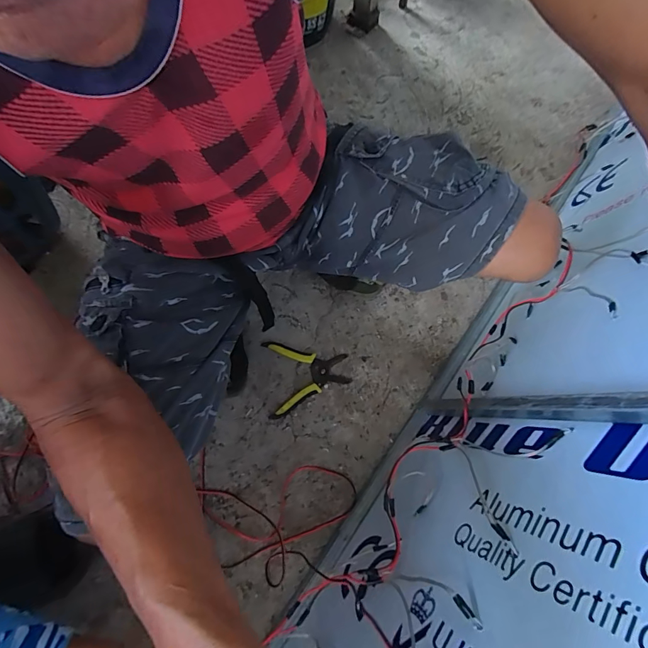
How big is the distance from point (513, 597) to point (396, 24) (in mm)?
1344

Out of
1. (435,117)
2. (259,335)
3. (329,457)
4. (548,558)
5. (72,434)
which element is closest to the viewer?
(72,434)

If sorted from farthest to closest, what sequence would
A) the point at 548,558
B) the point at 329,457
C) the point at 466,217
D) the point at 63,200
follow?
1. the point at 63,200
2. the point at 329,457
3. the point at 466,217
4. the point at 548,558

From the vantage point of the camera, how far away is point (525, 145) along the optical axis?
0.959 metres

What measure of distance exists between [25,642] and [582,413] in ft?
1.925

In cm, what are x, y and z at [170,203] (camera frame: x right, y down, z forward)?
(-14.3, -11.2, 36.3)

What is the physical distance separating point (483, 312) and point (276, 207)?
0.490 meters

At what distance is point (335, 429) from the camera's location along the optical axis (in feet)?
2.236

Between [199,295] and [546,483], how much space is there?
431 millimetres

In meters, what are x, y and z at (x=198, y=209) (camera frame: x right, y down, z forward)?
(-0.126, -0.114, 0.391)

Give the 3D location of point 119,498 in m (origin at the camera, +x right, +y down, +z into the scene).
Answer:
(-0.133, 0.113, 0.253)

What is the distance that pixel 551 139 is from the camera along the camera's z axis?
3.109 ft

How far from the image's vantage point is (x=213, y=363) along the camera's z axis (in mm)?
455

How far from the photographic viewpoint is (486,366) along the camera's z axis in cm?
59.9

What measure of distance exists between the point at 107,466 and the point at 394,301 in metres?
0.601

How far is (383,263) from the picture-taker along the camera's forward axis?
54.8cm

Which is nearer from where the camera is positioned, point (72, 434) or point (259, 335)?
point (72, 434)

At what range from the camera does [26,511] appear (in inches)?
24.32

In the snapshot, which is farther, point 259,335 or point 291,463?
point 259,335

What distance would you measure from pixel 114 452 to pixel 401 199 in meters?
0.419

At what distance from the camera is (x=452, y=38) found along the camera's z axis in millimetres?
1107

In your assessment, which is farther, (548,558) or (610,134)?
(610,134)

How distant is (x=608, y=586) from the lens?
0.276 meters
